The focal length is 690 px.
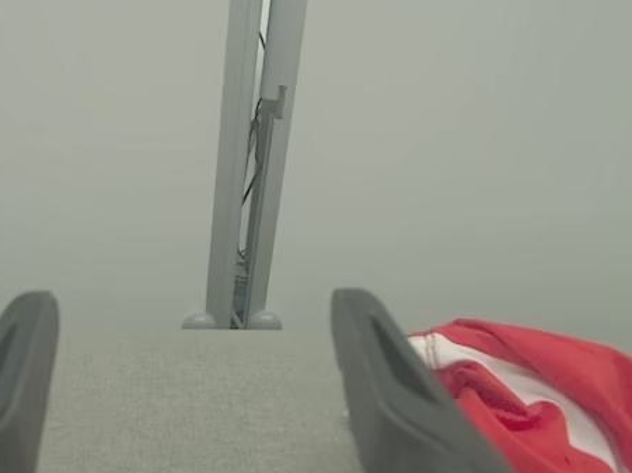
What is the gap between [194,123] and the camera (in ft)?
2.25

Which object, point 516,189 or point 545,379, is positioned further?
point 516,189

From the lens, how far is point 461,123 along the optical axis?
76.2cm

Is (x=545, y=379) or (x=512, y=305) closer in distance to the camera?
(x=545, y=379)

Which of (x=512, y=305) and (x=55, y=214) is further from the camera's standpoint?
(x=512, y=305)

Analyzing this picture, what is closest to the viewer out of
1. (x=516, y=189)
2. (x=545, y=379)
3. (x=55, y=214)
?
(x=545, y=379)

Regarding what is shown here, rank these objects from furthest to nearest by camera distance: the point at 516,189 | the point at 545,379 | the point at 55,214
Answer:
the point at 516,189
the point at 55,214
the point at 545,379

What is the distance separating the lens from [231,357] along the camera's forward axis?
1.459 feet

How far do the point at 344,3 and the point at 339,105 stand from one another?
0.327 feet

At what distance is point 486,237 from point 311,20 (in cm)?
31.5

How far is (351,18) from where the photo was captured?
0.70 meters

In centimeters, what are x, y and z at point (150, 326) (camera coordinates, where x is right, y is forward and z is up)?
(-18.5, 75.5, -10.2)

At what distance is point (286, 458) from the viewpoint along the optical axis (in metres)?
0.34

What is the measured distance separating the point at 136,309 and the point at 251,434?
42.1 cm

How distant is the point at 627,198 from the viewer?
32.71 inches

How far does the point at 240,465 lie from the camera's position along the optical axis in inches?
12.99

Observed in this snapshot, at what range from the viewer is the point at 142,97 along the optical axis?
0.67 meters

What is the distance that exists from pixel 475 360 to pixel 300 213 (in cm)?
48.8

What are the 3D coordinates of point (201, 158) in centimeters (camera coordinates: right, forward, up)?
(-11.8, 70.2, 7.9)

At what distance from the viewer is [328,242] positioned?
783 mm

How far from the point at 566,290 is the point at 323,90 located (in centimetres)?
38.4

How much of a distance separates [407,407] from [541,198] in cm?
76.7

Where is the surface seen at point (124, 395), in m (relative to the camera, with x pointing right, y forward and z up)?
(-0.108, 0.376, -0.090)
